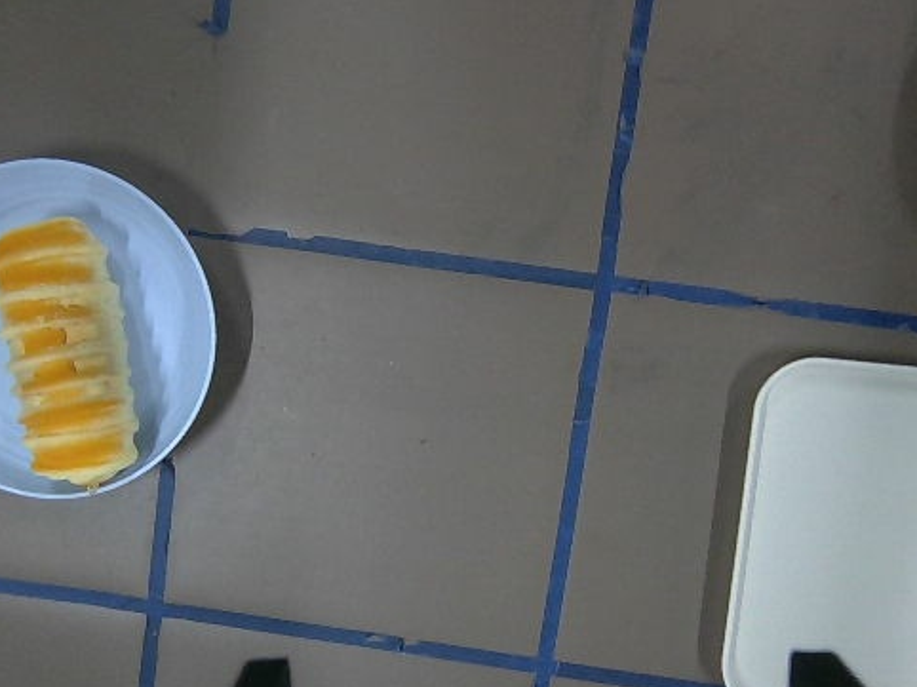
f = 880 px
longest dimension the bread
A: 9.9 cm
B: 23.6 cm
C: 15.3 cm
C: 15.3 cm
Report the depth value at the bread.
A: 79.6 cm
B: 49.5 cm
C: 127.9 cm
B: 49.5 cm
